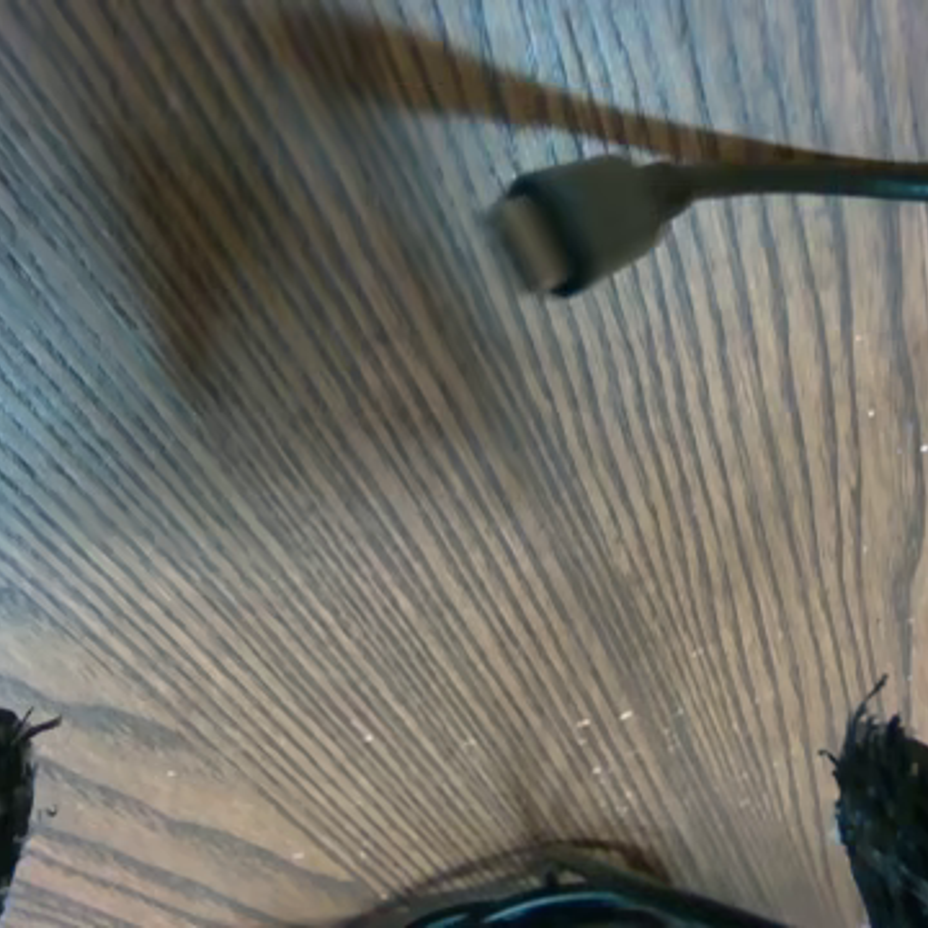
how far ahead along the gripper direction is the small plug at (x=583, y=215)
approximately 2.2 in
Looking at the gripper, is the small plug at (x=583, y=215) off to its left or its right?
right
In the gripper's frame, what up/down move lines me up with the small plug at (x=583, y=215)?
2.0 in up
